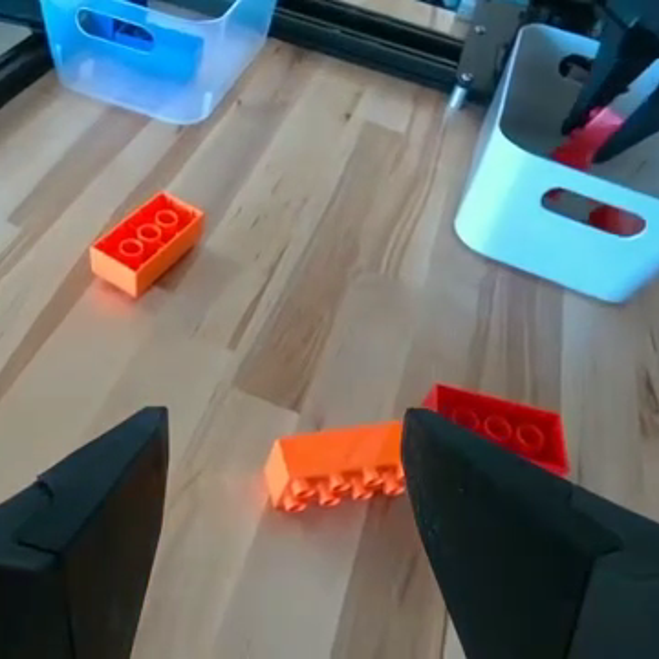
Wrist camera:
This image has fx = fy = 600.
1. If the red block at (520, 427) were pushed directly away from the orange block at (147, 244), would it move to the left or right in the image?
Right
2. If every pixel's x is replaced by image width minus x, does the orange block at (147, 244) then sit to the right or left of the red block at (520, 427)?
Right
